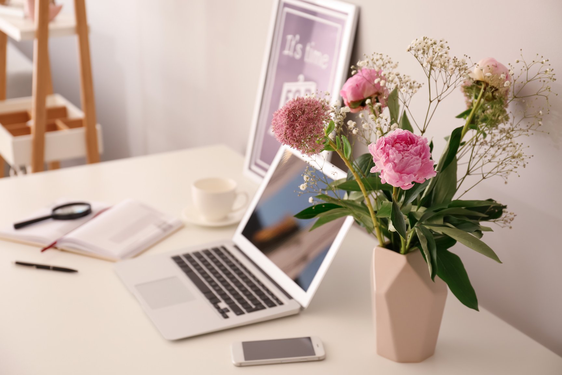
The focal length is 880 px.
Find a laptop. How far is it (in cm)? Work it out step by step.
Position in the image: (243, 261)
Edges: (150, 319), (344, 177)
Span in pixels = sqrt((344 - 150)^2 + (319 - 177)^2) = 240 px
Physical span: about 38.0 cm
Distance = focal length * physical span / span in pixels = 880 * 38.0 / 240 = 139.3 cm
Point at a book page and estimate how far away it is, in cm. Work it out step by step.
Position in the image: (122, 231)
Edges: (57, 244), (179, 220)
Span in pixels = sqrt((179 - 57)^2 + (244 - 220)^2) = 124 px
Physical span: about 21.5 cm
Distance = focal length * physical span / span in pixels = 880 * 21.5 / 124 = 152.6 cm
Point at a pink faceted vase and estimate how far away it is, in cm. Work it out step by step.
Position in the image: (406, 306)
Edges: (398, 253), (412, 361)
Span in pixels = sqrt((412 - 398)^2 + (361 - 253)^2) = 109 px
Physical span: about 14.7 cm
Distance = focal length * physical span / span in pixels = 880 * 14.7 / 109 = 118.7 cm
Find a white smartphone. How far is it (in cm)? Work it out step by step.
Position in the image: (277, 351)
Edges: (232, 354), (323, 347)
Span in pixels = sqrt((323 - 232)^2 + (354 - 347)^2) = 91 px
Physical span: about 12.8 cm
Distance = focal length * physical span / span in pixels = 880 * 12.8 / 91 = 123.8 cm
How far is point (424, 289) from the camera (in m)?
1.184
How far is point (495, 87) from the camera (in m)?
1.169
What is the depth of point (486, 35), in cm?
129.2
